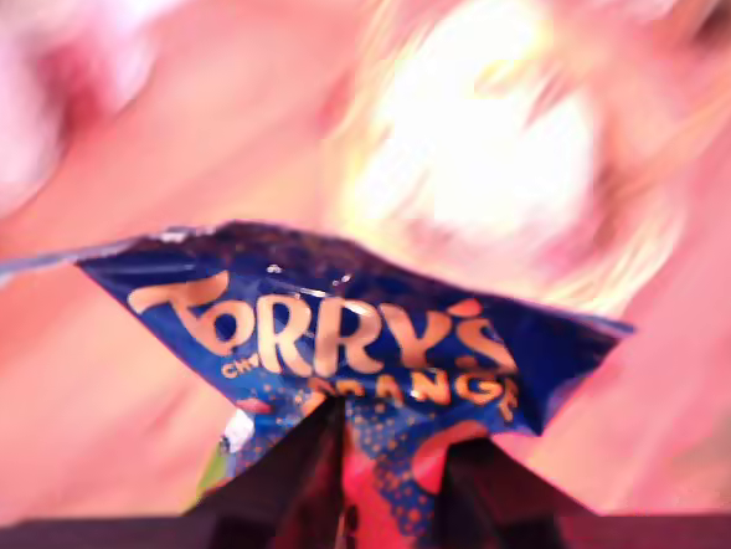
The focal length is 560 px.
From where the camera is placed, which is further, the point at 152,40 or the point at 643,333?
the point at 152,40

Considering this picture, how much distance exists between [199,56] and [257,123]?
0.100 meters

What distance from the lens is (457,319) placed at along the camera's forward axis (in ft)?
0.336

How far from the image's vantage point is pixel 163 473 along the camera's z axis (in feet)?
1.066

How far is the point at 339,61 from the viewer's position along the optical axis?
0.507 m

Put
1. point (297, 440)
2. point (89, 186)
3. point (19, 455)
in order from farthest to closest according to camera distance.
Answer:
point (89, 186), point (19, 455), point (297, 440)

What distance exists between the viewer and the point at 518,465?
0.093 metres

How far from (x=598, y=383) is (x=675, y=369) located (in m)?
0.052

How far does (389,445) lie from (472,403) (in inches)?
0.64

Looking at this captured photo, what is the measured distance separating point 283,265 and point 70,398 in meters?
0.304

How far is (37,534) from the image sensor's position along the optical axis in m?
0.056

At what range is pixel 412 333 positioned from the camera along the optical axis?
10.2cm

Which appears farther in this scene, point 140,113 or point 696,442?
point 140,113

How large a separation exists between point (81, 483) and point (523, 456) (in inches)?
10.13

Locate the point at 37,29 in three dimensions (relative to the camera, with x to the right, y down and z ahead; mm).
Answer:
(-233, -174, 403)

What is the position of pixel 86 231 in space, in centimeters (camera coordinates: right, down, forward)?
(-20.4, -3.1, 41.2)

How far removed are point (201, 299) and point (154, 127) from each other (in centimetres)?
40.3

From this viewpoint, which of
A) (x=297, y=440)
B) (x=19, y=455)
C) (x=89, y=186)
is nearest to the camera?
(x=297, y=440)

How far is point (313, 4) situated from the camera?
21.54 inches

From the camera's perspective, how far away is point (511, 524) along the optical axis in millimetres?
74

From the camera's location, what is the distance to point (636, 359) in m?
0.364

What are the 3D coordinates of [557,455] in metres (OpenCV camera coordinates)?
(0.114, 0.107, 0.332)
